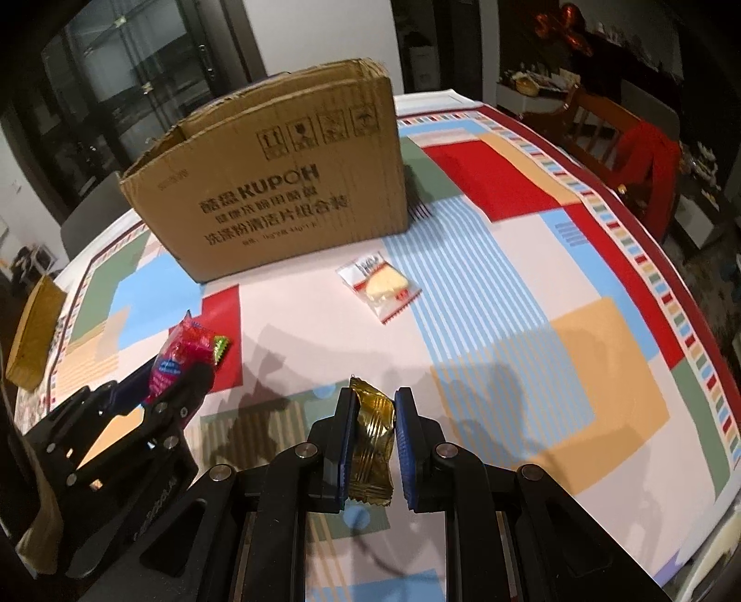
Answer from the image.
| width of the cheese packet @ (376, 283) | 4 cm |
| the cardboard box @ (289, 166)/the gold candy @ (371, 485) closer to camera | the gold candy |
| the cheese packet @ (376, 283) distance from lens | 22 cm |
